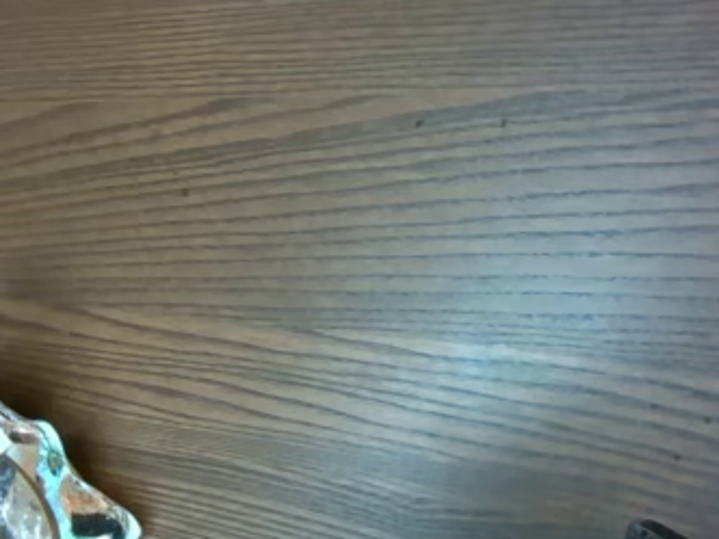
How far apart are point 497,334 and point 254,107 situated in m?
0.172

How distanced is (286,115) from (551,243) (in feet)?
0.483

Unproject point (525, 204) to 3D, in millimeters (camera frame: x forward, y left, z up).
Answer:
(335, -74, 29)

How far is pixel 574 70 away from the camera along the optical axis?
0.340 metres

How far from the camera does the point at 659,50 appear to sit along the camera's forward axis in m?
0.333

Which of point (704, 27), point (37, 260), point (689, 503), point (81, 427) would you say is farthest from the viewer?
point (37, 260)

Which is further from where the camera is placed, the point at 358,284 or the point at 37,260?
the point at 37,260

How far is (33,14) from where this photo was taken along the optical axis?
42.1cm

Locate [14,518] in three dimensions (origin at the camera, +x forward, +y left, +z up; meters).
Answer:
(0.330, 0.174, -0.126)

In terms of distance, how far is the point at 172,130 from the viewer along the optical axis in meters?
0.384

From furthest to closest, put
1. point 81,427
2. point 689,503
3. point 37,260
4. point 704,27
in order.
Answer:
1. point 37,260
2. point 81,427
3. point 704,27
4. point 689,503

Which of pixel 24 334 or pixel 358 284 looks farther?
pixel 24 334

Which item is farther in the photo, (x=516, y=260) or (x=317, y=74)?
(x=317, y=74)

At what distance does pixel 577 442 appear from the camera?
1.026ft

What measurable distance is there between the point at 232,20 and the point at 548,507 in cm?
29.4

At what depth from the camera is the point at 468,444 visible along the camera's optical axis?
0.322 metres

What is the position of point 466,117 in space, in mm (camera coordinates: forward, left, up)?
(348, -50, 72)

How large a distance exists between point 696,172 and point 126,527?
31.4 centimetres

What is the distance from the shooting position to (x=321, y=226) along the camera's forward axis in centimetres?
35.5

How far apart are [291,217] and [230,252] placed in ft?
0.121

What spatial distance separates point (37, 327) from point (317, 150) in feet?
0.620

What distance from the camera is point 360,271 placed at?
34.7 centimetres

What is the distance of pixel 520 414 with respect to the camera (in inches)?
12.59
